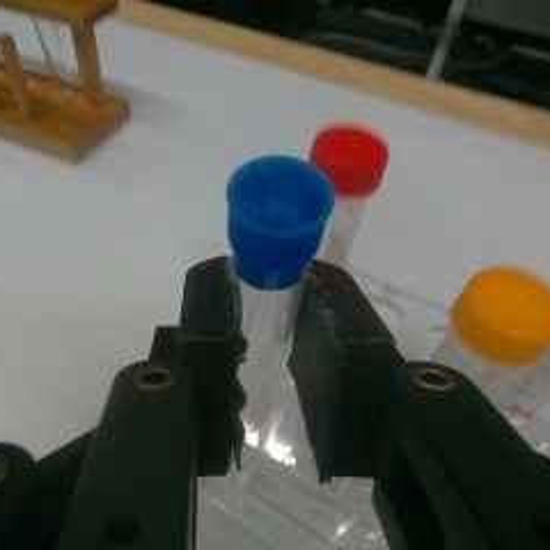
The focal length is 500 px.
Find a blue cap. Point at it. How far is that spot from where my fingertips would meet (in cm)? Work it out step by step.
Where the fingertips would meet: pixel (253, 312), depth ≈ 11.2 cm
Blue cap: pixel (280, 191), depth ≈ 6.6 cm
Ahead = object depth - fingertip depth = 6.6 - 11.2 = -4.6 cm
Right of the fingertips ≈ 0.0 cm
Down from the fingertips ≈ -1.9 cm
Total distance = √(ahead² + right² + down²) = √((-4.6)² + 0.0² + (-1.9)²) = 5.0 cm
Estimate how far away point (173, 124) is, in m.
0.365
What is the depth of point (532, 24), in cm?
137.7
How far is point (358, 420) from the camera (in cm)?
8.0
